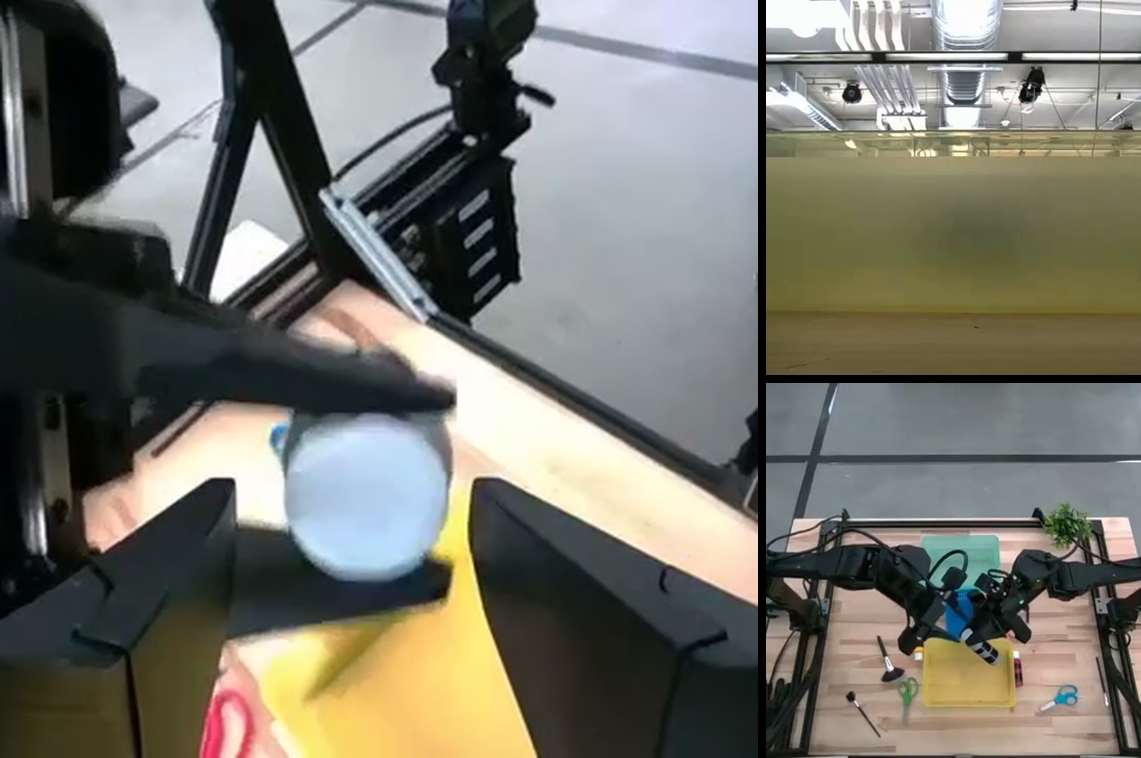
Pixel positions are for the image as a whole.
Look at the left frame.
For the jaws to reach the white-capped bottle @ (365, 491), they need to travel 0.001 m right, 0.001 m up and 0.003 m forward.
